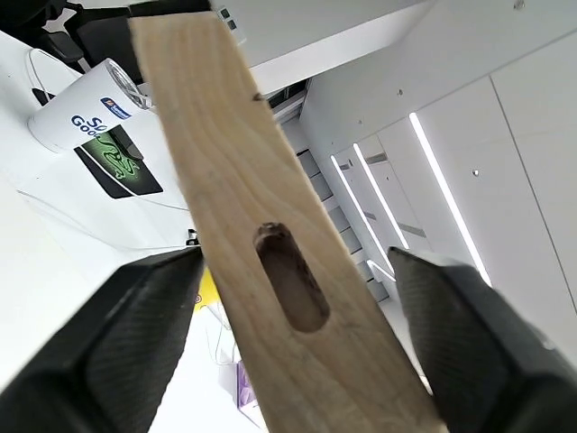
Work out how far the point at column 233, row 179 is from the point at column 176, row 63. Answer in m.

around 0.060m

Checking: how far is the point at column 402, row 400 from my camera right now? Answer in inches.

around 2.8in

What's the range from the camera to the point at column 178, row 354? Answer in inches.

around 3.2in

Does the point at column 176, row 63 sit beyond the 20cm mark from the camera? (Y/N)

N

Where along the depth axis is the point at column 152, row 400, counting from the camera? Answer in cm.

around 7.0cm

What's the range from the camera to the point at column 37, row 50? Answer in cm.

around 57.7cm

